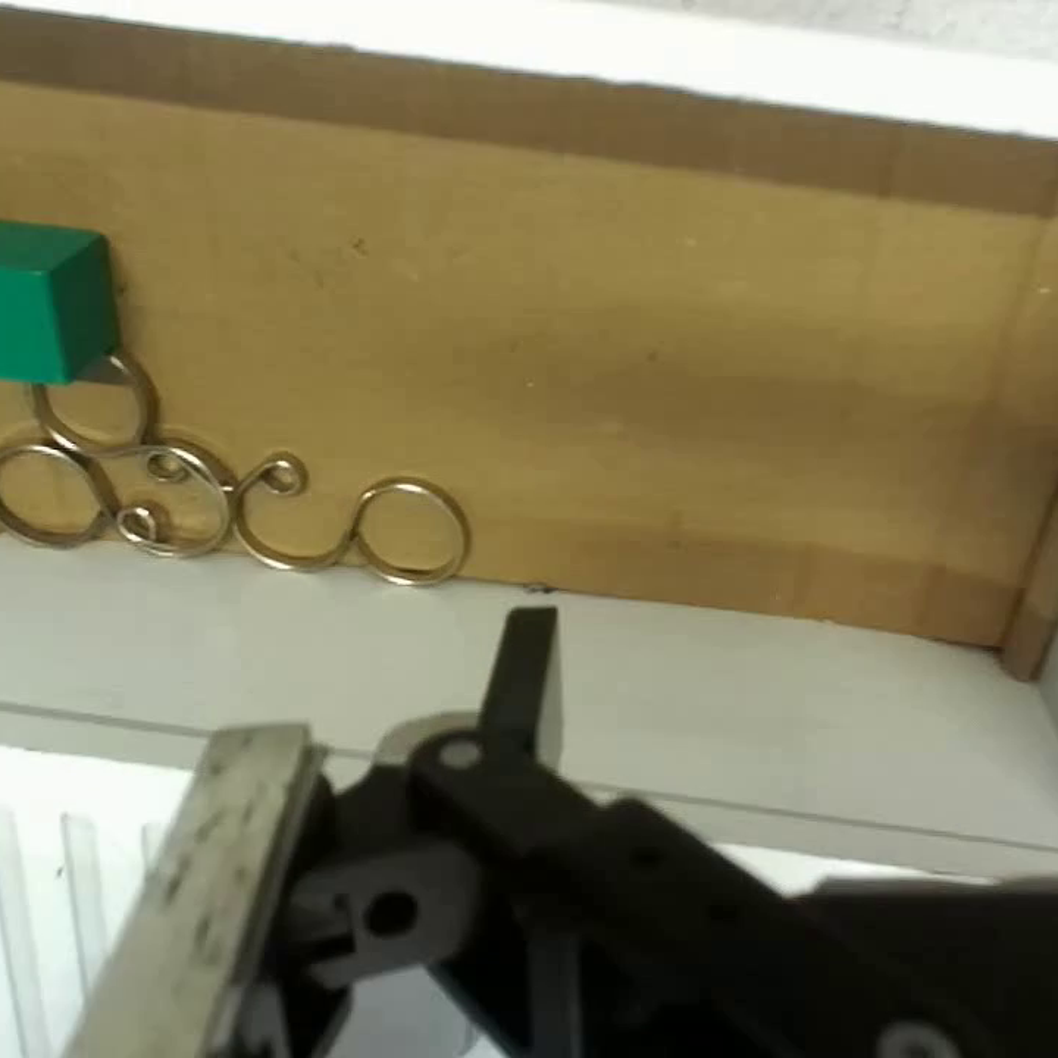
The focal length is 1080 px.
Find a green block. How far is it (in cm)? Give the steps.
Location: (21, 274)
Edge pixels: (13, 222), (33, 383)
Size in pixels = √((33 - 13)² + (383 - 222)²) = 162 px
Actual size ≈ 4.1 cm
Depth = focal length × actual size / size in pixels = 1080 × 4.1 / 162 = 27.3 cm
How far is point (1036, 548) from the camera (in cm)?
30.2
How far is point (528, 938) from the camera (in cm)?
9.6
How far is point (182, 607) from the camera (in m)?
0.300
